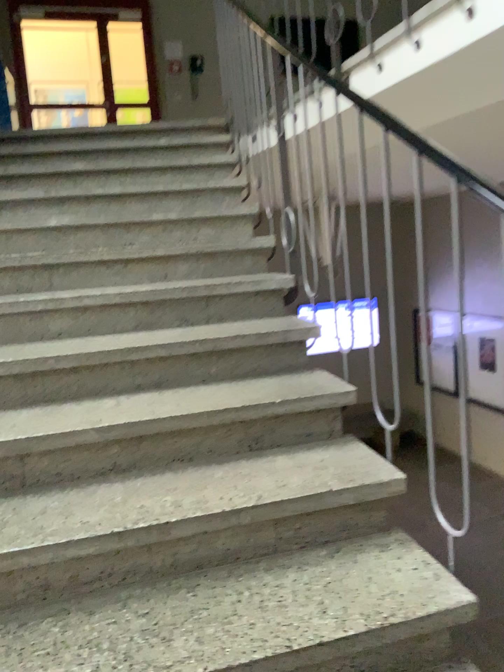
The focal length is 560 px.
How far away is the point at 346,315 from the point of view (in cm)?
174

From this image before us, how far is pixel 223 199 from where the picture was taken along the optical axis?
2.93 m

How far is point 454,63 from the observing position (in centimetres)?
220

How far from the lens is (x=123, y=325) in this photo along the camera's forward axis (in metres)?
2.10

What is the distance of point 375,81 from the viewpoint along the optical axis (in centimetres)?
264

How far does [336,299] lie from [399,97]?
1.35 meters

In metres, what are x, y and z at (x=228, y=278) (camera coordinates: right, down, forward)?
(-0.09, -0.20, 2.20)

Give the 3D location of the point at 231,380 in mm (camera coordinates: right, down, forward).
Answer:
(-67, 175, 1890)

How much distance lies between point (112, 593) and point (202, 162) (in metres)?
2.57

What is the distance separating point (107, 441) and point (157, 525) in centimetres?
35

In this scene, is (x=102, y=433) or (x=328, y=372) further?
(x=328, y=372)

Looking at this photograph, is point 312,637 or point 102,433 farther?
point 102,433

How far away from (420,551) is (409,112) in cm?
213

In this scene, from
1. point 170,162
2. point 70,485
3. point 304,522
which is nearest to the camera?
point 304,522

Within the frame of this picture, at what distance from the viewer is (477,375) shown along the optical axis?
1.15 meters

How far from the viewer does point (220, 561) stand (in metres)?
1.37

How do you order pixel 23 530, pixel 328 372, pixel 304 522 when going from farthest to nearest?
pixel 328 372, pixel 304 522, pixel 23 530

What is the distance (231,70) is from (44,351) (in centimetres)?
231

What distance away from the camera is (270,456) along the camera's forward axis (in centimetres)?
162

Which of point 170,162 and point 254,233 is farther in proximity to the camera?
point 170,162

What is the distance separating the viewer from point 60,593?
4.22ft

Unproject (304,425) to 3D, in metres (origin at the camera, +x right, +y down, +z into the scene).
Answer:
(0.16, 0.29, 1.71)

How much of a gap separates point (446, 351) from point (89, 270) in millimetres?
1625
